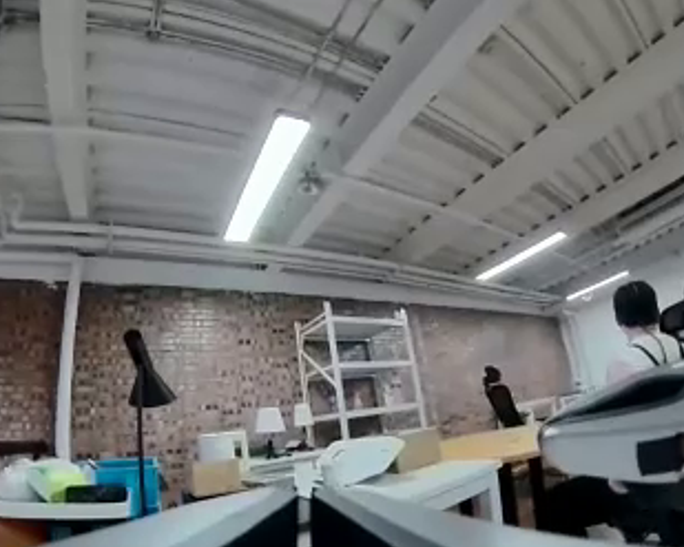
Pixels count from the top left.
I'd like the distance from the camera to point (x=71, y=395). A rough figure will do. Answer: 2.0 m from the camera.
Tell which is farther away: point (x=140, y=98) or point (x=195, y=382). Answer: I think point (x=195, y=382).
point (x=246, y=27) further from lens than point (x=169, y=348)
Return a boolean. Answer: false
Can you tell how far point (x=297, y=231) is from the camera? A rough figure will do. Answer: 3.0 m.
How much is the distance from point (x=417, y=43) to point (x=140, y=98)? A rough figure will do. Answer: Best guess: 1.7 m.
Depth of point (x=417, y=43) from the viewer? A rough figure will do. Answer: Around 1.8 m.
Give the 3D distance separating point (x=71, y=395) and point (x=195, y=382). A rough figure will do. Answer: They're about 1.1 m apart.
